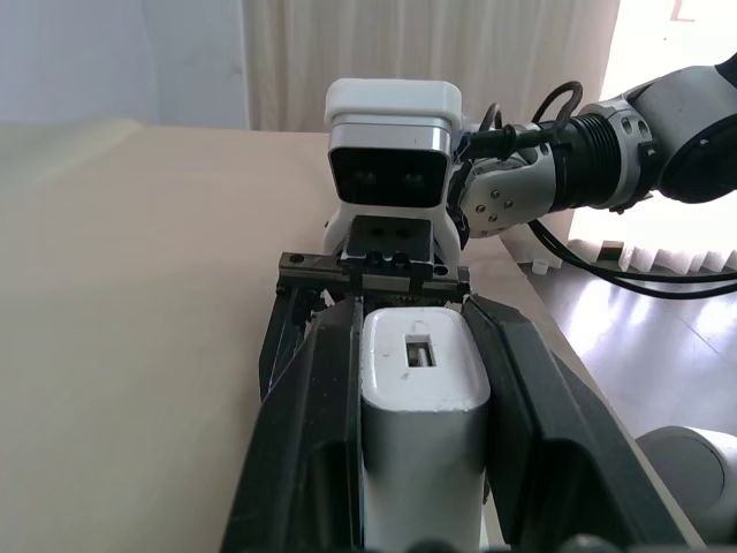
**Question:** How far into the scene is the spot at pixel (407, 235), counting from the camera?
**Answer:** In camera coordinates, the spot at pixel (407, 235) has a depth of 18.5 centimetres.

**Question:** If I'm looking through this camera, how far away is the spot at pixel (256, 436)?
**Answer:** Measured from the camera, the spot at pixel (256, 436) is 6.1 centimetres away.

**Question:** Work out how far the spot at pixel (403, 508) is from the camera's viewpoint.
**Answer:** Seen from the camera, the spot at pixel (403, 508) lies at a depth of 7.7 centimetres.

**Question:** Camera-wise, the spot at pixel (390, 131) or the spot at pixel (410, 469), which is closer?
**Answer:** Out of the spot at pixel (390, 131) and the spot at pixel (410, 469), closest to the camera is the spot at pixel (410, 469).

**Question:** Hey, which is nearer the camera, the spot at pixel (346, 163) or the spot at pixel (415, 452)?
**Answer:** Checking the spot at pixel (346, 163) against the spot at pixel (415, 452), the one with less depth is the spot at pixel (415, 452).

